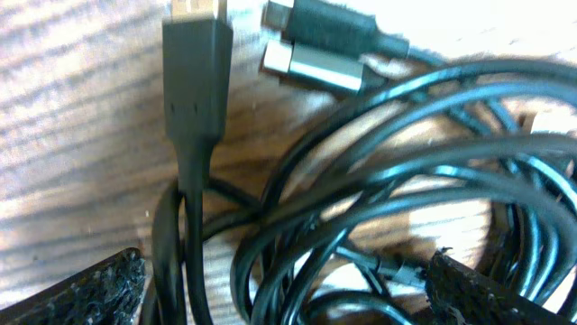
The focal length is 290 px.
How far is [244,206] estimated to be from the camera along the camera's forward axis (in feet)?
0.300

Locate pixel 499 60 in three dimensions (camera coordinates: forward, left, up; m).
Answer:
(0.083, -0.060, 0.029)

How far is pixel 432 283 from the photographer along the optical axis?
93 mm

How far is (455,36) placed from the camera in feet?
0.294

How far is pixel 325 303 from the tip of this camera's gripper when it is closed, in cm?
2.4

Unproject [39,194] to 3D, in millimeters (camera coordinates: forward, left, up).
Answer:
(90, 77, -10)

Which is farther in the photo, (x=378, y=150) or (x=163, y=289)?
(x=378, y=150)

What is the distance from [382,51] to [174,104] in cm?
5.9

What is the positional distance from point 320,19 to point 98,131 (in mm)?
72

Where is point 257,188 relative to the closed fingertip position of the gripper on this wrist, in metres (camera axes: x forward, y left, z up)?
(0.000, 0.009, 0.025)

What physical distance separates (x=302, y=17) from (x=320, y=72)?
0.015 m

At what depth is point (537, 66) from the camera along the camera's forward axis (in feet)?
0.273

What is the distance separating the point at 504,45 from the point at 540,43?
0.012 m

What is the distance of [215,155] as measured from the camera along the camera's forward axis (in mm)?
91

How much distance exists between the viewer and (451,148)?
0.242 feet

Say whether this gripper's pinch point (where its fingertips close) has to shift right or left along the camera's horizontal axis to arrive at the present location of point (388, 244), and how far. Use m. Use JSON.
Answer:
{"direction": "right", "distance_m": 0.037}

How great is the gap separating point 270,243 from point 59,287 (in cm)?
5.2

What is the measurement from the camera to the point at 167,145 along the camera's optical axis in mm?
90

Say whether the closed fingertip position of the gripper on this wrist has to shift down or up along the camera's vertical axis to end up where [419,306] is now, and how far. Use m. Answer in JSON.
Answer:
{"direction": "down", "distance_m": 0.022}

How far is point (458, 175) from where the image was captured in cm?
7.9

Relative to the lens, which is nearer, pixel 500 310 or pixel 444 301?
pixel 500 310

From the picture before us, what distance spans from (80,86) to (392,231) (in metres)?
0.110

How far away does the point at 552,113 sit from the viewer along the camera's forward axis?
0.325 ft

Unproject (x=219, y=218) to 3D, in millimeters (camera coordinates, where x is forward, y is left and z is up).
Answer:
(92, 22, -17)

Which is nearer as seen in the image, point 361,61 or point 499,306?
point 499,306
